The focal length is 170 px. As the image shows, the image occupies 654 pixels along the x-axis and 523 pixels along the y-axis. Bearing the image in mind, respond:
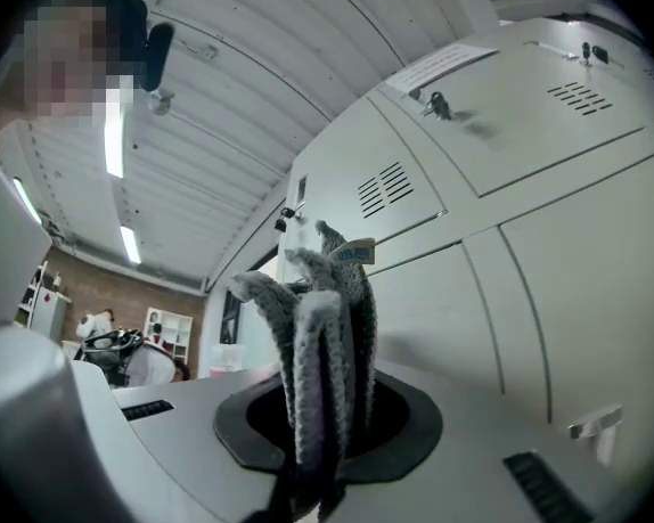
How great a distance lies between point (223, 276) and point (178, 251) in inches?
39.10

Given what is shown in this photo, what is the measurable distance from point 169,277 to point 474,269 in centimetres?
476.5

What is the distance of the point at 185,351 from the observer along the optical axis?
9.613ft

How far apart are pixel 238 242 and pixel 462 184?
2711mm

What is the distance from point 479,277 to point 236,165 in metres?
2.010

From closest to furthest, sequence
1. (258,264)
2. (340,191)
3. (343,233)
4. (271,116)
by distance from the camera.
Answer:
(343,233) → (340,191) → (271,116) → (258,264)

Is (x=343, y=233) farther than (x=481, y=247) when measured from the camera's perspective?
Yes

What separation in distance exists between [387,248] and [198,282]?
15.388 feet

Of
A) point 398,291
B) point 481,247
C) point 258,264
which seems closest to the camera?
point 481,247

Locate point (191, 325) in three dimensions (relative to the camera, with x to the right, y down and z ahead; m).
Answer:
(-3.142, 1.443, 3.241)

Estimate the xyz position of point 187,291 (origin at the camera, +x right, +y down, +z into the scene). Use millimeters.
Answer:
(-3255, 652, 3337)

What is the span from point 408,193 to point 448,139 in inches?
3.26

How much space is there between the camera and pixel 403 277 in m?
0.141

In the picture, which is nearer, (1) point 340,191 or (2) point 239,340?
(1) point 340,191

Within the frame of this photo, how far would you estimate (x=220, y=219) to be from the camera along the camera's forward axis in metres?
2.144

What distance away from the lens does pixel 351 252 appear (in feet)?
0.266

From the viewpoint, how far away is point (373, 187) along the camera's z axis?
0.208 meters

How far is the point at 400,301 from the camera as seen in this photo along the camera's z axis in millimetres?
136

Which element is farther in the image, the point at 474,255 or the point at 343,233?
the point at 343,233

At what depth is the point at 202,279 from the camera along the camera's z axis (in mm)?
3684

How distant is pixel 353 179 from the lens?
245 millimetres

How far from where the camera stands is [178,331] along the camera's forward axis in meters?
2.997

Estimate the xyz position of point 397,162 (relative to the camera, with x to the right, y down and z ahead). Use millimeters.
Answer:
(87, -125, 192)
